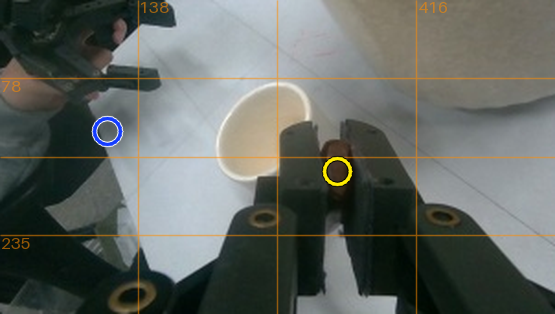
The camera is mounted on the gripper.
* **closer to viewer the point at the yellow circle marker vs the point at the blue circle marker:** the point at the yellow circle marker
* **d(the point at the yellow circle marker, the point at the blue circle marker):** 16 inches
